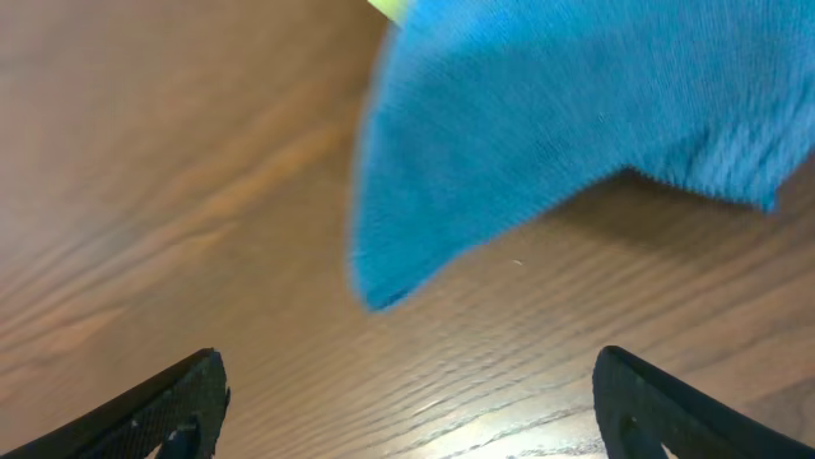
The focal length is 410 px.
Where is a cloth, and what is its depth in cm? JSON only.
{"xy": [541, 94], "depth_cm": 13.4}
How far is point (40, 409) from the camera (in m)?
0.288
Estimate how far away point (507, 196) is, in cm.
14.1
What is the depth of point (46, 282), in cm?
29.2
